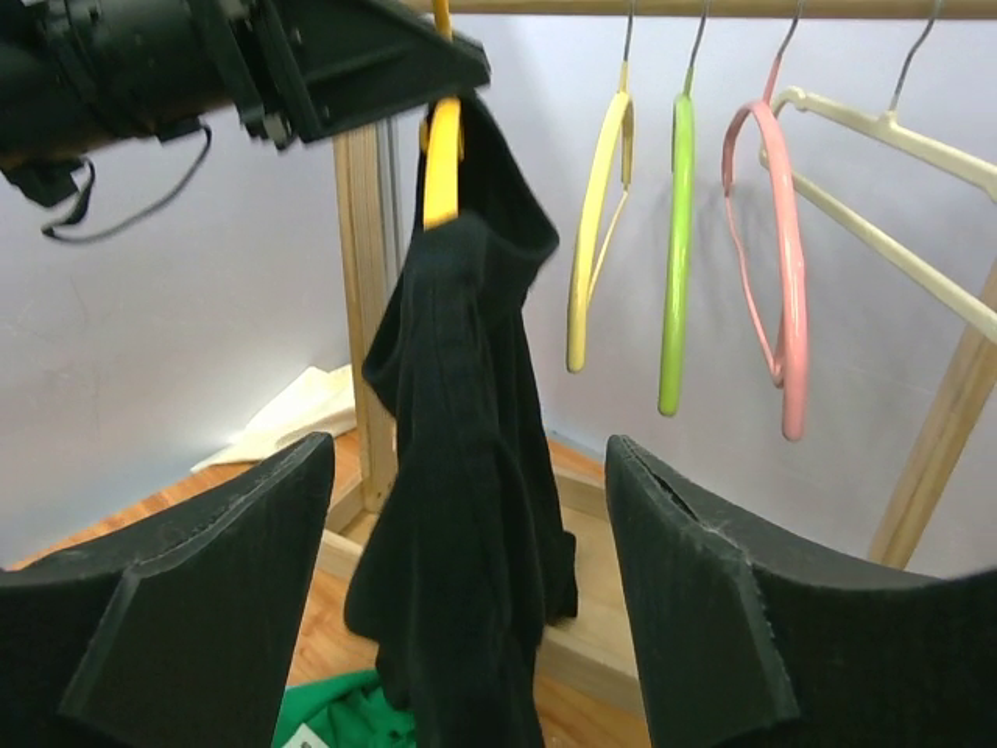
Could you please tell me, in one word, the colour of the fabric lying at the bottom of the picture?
Green
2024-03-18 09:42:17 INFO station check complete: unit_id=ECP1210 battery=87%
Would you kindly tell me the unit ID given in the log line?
ECP1210
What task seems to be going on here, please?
Hanging up clothes
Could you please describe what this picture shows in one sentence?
A robot gripper and a dark garment on a hanger are seen in front of a wooden rack with several colourful empty hangers, with more fabric lying below.
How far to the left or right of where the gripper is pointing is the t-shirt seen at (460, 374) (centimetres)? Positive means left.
0.3
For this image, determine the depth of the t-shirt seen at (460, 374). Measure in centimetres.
16.6
